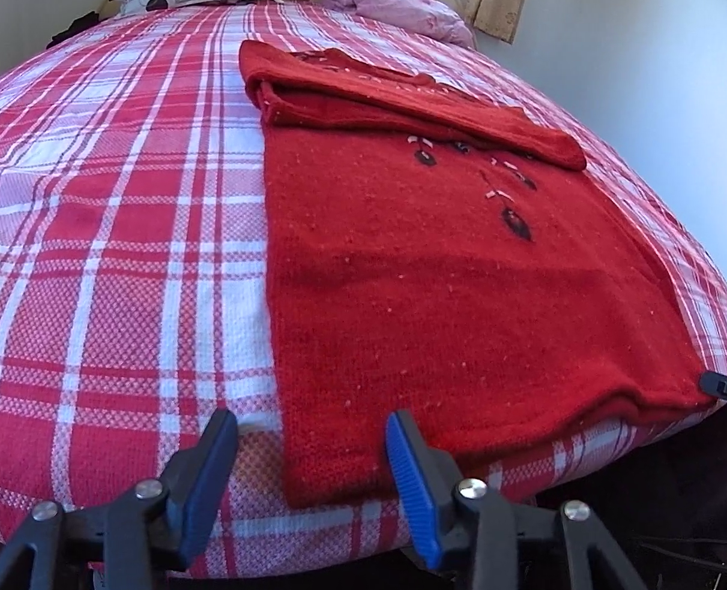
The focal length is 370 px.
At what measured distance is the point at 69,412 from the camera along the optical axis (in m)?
0.09

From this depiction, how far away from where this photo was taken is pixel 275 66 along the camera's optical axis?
1.052 ft

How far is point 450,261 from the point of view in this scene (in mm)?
189

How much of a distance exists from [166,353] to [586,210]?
35.6 centimetres

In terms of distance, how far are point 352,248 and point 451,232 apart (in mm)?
67

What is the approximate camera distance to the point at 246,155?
22.2cm

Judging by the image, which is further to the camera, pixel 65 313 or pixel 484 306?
pixel 484 306

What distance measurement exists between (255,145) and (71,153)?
0.461ft

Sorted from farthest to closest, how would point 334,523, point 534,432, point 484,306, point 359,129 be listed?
point 359,129, point 484,306, point 534,432, point 334,523

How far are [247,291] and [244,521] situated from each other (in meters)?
0.09

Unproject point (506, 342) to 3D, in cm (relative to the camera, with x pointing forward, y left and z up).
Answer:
(16.4, -6.8, -2.1)

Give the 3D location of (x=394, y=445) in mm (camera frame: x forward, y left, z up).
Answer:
(105, -10, -46)

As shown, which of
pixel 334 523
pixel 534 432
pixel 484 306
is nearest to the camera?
pixel 334 523

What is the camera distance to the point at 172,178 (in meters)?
0.19

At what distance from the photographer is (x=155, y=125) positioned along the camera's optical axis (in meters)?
0.23

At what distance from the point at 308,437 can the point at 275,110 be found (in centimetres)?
22.9

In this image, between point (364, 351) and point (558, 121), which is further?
point (558, 121)

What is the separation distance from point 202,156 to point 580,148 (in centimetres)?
41.7

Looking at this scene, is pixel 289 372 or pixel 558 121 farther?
pixel 558 121

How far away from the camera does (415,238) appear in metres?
0.19

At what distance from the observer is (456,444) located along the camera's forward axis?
0.12 metres

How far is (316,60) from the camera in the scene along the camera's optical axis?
1.360 feet

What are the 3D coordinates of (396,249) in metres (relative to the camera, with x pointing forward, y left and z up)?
(0.182, -0.017, 0.023)
